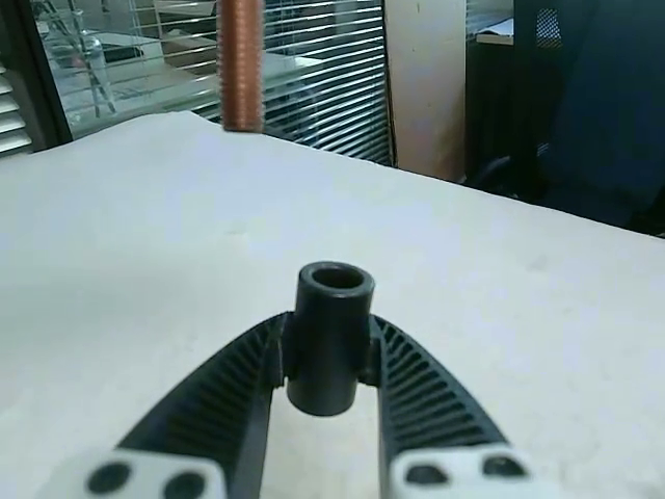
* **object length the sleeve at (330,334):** 4 centimetres
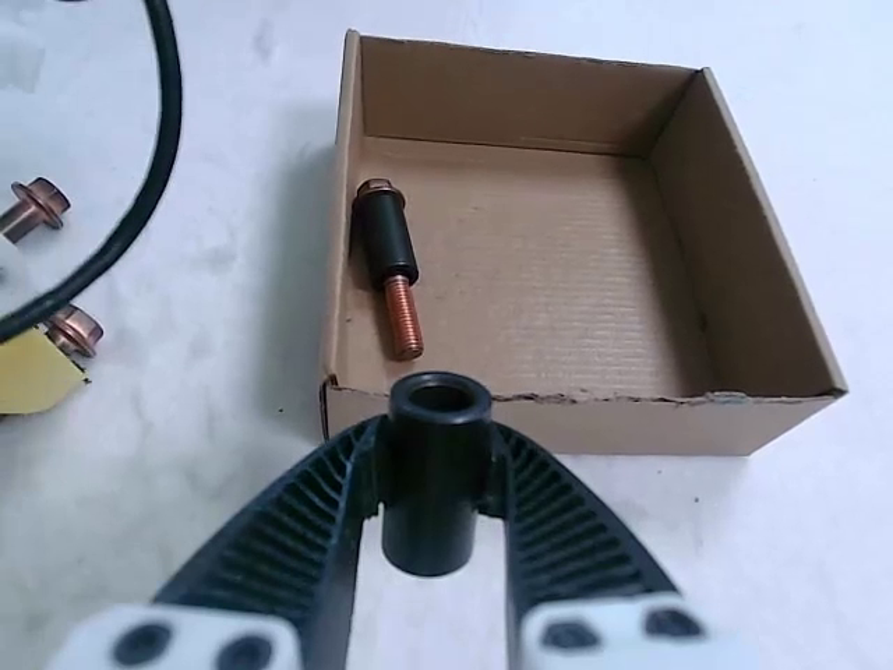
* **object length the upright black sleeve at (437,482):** 4 centimetres
